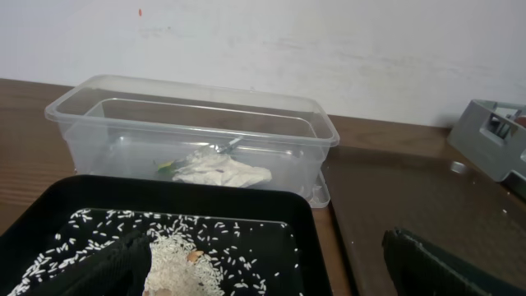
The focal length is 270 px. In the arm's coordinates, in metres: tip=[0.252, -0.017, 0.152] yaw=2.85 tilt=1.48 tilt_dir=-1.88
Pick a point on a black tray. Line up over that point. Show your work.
Black tray: at (79, 192)
Spot straight below the gripper: below the picture
Offset right in the picture ≈ -0.178 m
Offset up in the picture ≈ 0.156 m
Picture right, in the arm's axes = (cos(yaw), sin(yaw)) = (cos(2.85), sin(2.85)) = (-0.958, 0.287)
Picture up, in the arm's axes = (-sin(yaw), cos(yaw)) = (-0.287, -0.958)
Move = offset right × picture right + offset up × picture up = -0.178 × (-0.958, 0.287) + 0.156 × (-0.287, -0.958) = (0.126, -0.201) m
New position = tip + move = (0.252, -0.017) + (0.126, -0.201) = (0.378, -0.218) m
Distance to move = √(0.126² + (-0.201)²) = 0.237 m
Lined up before the move (within 0.02 m)? 0.237 ≥ 0.02, so no
